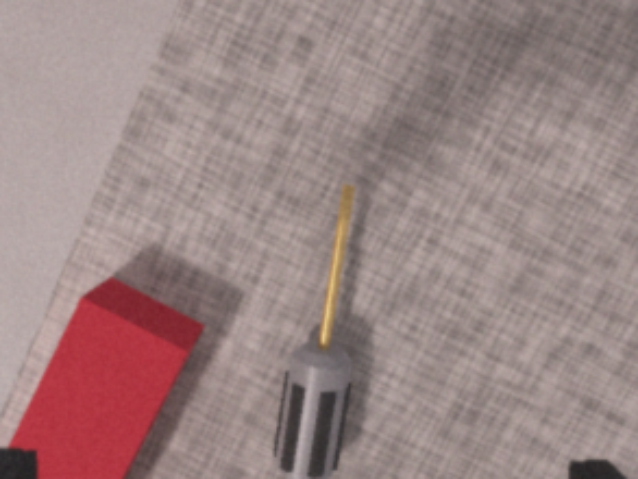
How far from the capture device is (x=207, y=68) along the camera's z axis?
0.670 ft

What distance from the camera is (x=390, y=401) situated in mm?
221

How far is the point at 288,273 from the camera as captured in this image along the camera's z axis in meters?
0.215

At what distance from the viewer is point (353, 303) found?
21.6 cm

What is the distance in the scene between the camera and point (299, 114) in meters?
0.206

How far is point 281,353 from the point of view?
8.64 inches
